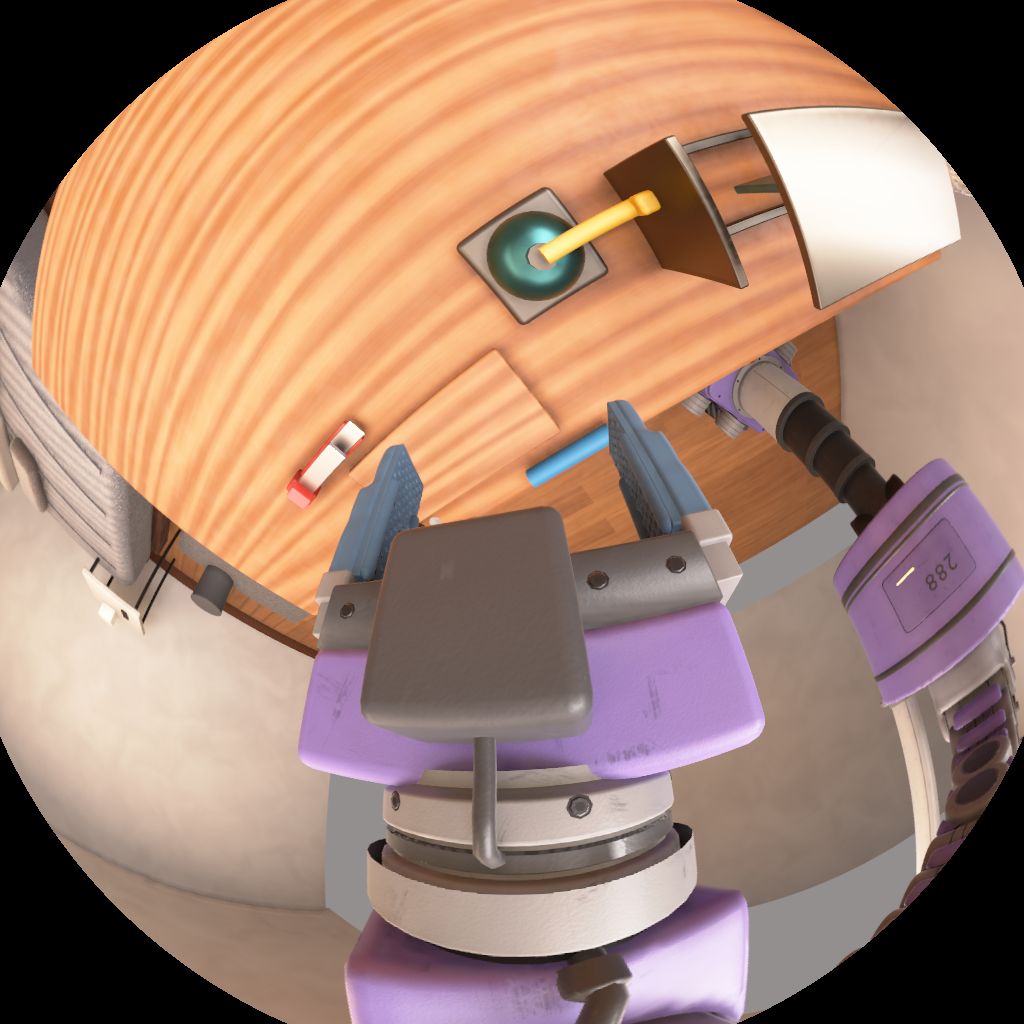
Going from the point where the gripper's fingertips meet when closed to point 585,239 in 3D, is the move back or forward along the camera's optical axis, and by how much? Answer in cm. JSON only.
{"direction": "forward", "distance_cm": 3.3}

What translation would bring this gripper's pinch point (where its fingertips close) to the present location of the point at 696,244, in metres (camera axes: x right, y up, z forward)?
(0.142, 0.172, 0.016)

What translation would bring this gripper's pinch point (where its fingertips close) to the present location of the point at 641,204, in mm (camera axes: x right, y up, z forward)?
(95, 189, 2)

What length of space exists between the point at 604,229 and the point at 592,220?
0.011m

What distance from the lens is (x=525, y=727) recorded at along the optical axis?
0.114ft

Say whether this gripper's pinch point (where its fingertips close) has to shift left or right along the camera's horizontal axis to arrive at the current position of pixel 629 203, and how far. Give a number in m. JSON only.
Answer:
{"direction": "right", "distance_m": 0.089}

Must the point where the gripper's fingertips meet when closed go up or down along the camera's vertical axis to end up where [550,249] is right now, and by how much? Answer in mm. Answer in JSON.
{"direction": "up", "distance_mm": 161}

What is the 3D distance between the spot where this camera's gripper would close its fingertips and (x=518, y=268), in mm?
191

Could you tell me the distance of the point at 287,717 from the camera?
7.045 feet

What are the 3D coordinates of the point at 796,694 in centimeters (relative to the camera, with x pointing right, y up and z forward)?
(234.4, -150.4, 177.7)

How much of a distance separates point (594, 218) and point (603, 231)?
0.012 m

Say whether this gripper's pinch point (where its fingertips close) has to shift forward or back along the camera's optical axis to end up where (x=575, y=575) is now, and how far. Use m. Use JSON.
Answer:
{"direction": "back", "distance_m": 0.084}

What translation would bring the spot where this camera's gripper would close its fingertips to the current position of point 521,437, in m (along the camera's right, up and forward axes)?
(0.013, 0.058, 0.240)

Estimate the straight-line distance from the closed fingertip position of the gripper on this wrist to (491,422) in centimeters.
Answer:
23.6

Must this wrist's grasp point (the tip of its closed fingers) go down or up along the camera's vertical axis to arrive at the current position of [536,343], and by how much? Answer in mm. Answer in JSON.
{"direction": "up", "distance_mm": 148}

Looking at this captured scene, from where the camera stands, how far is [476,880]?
2.8 centimetres

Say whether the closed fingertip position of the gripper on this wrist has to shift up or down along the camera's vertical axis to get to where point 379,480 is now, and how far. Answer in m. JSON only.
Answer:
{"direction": "down", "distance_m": 0.018}

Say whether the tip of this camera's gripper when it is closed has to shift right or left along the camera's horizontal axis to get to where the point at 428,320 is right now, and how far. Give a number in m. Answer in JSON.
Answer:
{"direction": "left", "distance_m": 0.085}

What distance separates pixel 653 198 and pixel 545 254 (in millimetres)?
96

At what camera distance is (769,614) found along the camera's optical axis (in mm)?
2340
